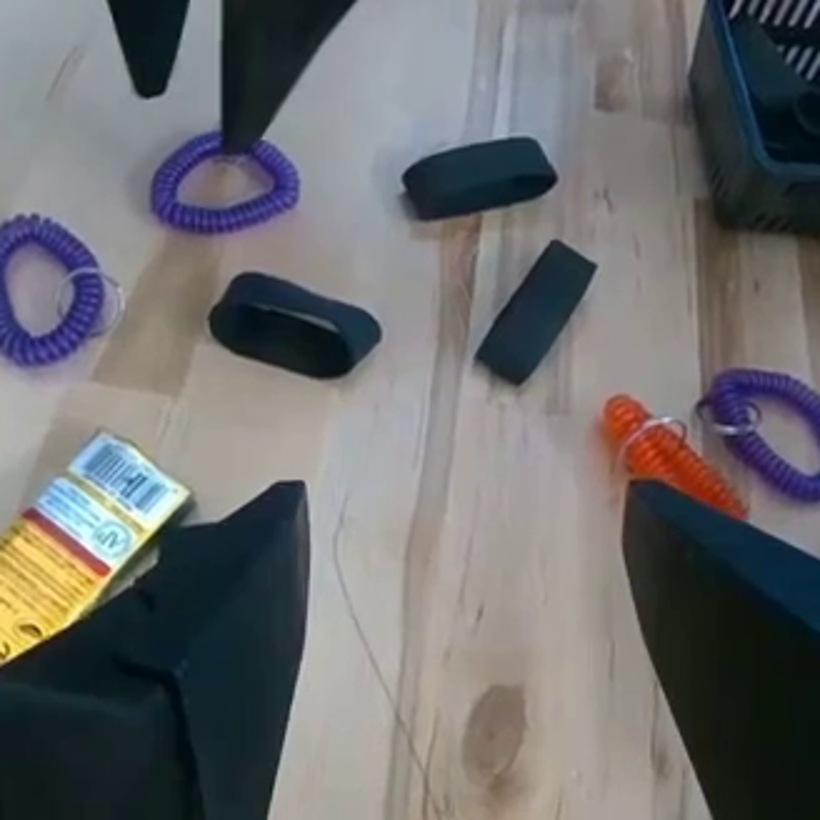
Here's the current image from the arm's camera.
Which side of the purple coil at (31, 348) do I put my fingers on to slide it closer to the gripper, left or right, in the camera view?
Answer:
Left
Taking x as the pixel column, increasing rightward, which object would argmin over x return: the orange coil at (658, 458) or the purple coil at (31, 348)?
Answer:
The purple coil
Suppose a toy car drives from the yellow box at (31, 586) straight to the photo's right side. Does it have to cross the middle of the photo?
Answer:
Yes
